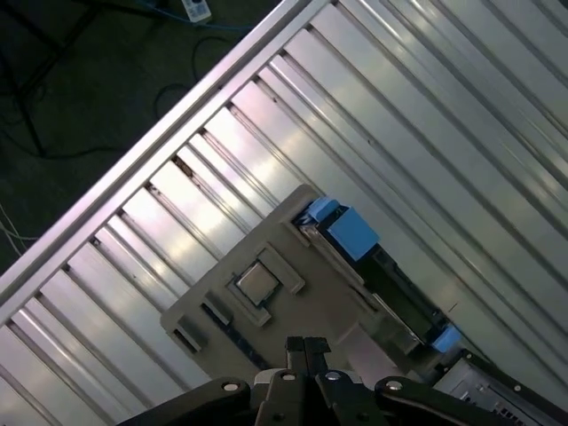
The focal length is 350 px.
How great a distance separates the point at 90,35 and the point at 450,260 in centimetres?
135.3

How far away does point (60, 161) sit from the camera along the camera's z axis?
3.935 feet

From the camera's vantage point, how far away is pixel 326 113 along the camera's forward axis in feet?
1.23

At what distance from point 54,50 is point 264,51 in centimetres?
115.8

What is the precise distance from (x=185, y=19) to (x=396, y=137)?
3.662 feet

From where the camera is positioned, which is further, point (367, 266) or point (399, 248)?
point (399, 248)

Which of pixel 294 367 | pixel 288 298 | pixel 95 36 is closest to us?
pixel 294 367

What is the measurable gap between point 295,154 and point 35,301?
31.2cm

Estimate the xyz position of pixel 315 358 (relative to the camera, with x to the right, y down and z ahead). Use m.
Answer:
(0.013, 0.055, 0.137)

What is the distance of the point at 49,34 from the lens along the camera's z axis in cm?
116.9

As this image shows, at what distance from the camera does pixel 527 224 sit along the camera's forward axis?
1.226 ft

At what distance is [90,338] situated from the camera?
363 millimetres

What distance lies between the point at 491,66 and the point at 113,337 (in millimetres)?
496

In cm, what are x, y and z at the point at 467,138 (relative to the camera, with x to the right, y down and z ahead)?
(19.8, -8.6, 37.5)

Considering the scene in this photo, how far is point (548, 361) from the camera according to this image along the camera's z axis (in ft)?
1.22

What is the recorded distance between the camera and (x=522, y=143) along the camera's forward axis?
37.6cm

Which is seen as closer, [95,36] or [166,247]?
[166,247]

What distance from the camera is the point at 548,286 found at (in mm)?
373

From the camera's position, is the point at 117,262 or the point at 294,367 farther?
the point at 117,262

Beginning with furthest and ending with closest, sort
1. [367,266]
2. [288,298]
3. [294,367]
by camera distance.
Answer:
[288,298] > [367,266] > [294,367]

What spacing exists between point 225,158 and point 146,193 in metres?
0.09

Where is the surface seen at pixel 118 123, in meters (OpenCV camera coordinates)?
(-0.563, -0.324, 1.199)

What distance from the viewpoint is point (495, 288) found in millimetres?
372
